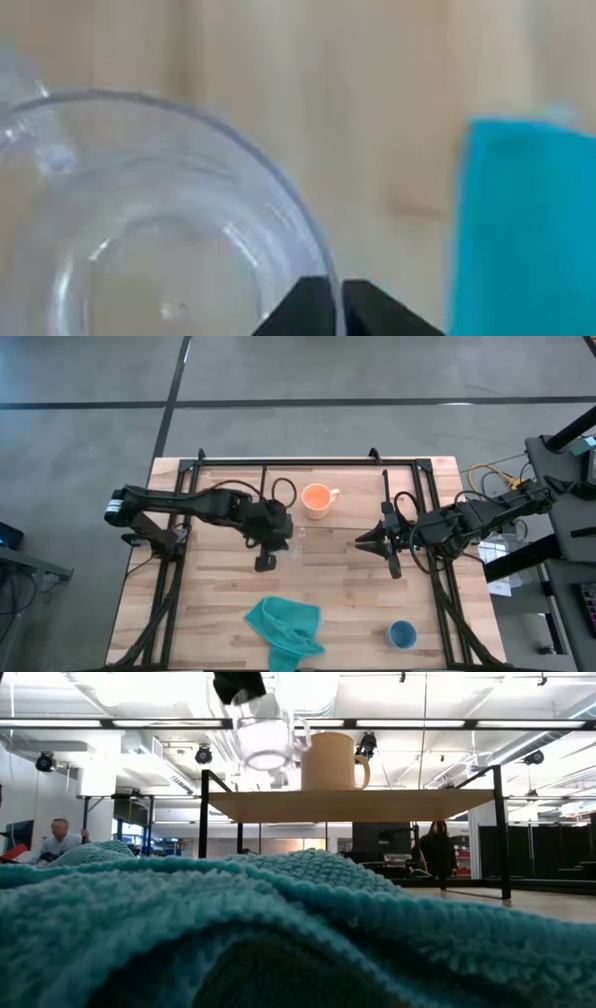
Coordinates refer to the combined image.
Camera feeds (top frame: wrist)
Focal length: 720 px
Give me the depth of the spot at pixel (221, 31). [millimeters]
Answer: 361mm
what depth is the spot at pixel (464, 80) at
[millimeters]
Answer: 376mm
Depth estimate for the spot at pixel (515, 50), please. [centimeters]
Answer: 38.5cm
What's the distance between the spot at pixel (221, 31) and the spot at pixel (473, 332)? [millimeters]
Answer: 191mm
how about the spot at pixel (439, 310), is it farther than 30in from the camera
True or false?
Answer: false
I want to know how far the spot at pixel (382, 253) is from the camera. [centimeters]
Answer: 34.6cm
